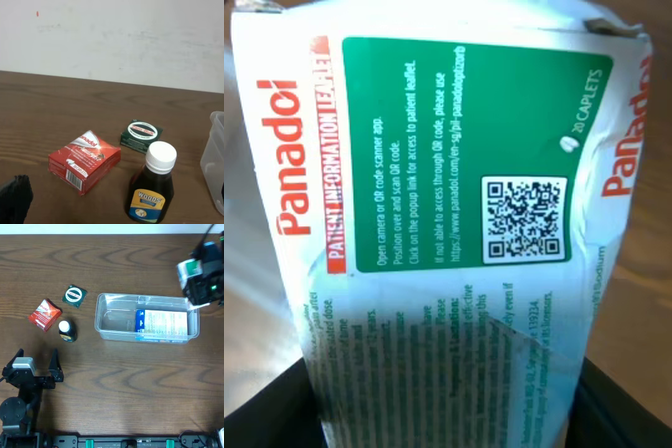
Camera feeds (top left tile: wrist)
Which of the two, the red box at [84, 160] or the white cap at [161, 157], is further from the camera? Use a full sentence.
Between the red box at [84, 160] and the white cap at [161, 157], the object deeper in the scene is the red box.
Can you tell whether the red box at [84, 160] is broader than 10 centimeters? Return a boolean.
false
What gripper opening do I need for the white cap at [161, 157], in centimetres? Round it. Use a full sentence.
The estimated width of the white cap at [161, 157] is 3 centimeters.
